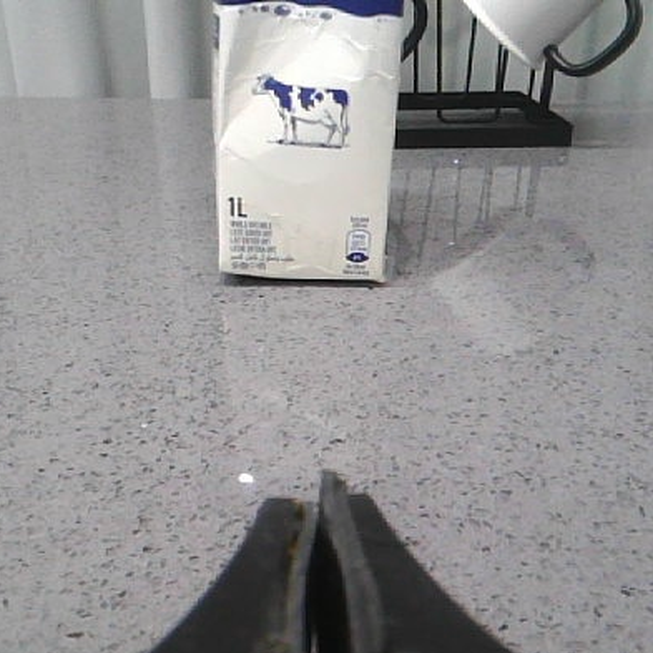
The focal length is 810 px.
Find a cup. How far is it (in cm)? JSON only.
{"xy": [530, 29], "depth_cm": 52.5}
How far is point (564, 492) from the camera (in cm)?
23.3
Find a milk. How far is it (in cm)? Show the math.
Pixel: (304, 70)
Opposite edges: (215, 137), (393, 140)
Apparent size = √((393 − 215)² + (140 − 137)²) = 178 px
True size ≈ 7.2 cm
Distance = focal length × true size ÷ apparent size = 810 × 7.2 ÷ 178 = 32.8 cm
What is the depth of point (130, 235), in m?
0.423
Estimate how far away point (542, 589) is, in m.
0.200
